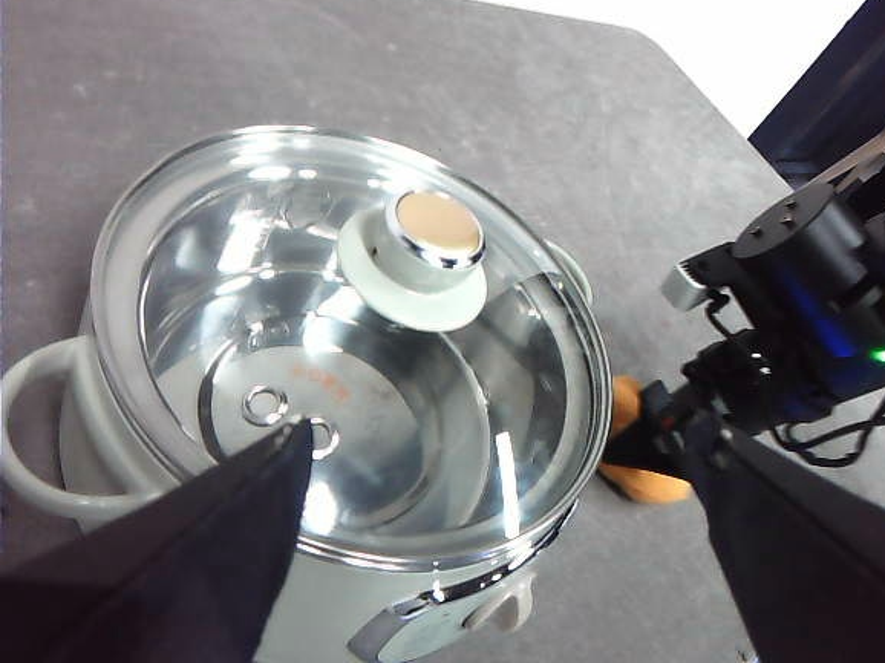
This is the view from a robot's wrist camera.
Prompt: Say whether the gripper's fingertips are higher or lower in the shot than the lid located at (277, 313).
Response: The gripper's fingertips are lower in the shot.

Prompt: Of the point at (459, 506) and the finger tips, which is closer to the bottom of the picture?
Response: The point at (459, 506) is closer to the bottom edge than the finger tips.

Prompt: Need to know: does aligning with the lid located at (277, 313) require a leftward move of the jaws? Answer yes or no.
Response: Yes.

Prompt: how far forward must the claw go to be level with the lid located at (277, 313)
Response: The lid located at (277, 313) is 25.7 cm ahead.

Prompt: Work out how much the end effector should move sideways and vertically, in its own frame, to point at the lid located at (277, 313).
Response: It's 12.8 cm left and 7.7 cm down.

